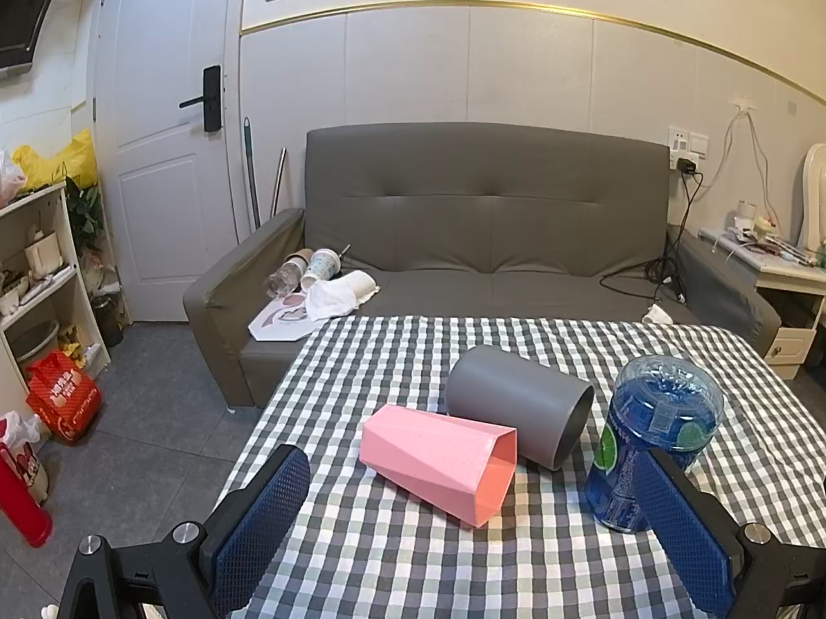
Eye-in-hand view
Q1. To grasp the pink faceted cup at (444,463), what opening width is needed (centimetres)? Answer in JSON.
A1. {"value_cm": 5.9}

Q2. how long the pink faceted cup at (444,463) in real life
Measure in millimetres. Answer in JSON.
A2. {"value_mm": 109}

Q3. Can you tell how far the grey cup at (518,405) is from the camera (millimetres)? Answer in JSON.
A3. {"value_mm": 274}

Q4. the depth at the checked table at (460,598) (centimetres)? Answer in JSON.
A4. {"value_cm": 19.8}

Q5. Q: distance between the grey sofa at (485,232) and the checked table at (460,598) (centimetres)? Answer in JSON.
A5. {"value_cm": 107.3}

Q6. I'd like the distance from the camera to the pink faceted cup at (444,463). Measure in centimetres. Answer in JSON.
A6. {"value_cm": 22.8}

